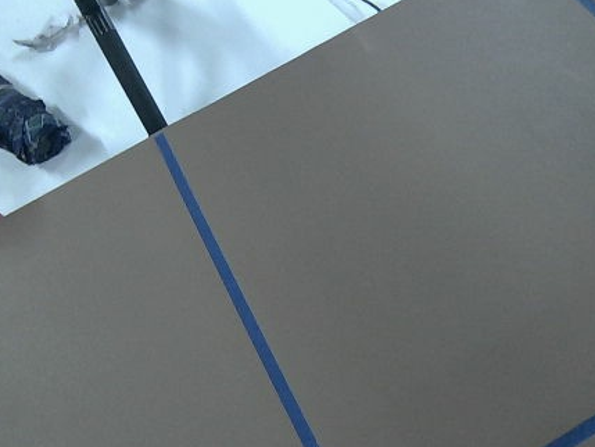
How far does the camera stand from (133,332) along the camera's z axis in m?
0.53

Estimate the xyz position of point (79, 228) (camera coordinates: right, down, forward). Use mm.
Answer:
(-194, 4, 586)

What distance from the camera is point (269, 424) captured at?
0.47 metres

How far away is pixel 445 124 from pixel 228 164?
19.7 centimetres

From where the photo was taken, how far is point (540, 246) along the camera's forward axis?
491 millimetres

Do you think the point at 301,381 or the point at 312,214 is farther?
the point at 312,214

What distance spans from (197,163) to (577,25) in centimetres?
36.8

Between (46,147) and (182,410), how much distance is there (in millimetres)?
407

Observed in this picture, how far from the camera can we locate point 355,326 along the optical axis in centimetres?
49.3

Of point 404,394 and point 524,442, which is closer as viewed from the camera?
point 524,442

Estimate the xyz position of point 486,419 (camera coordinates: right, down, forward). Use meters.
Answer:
(0.131, 0.136, 0.443)

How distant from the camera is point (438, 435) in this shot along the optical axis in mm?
445

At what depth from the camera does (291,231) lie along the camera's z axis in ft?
1.78

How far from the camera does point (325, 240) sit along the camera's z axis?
0.53 m

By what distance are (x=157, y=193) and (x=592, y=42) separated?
41.3 cm

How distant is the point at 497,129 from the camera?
1.789 feet

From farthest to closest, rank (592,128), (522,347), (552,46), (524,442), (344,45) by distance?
(344,45) > (552,46) > (592,128) > (522,347) > (524,442)

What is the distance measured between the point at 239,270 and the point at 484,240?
199 mm

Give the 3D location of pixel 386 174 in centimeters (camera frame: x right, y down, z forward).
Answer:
(7.6, -4.2, 54.8)

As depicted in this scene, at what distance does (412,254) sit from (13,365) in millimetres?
338

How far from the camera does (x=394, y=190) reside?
1.768 feet

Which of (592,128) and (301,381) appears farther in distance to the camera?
(592,128)

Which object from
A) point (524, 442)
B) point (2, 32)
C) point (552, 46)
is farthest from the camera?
point (2, 32)
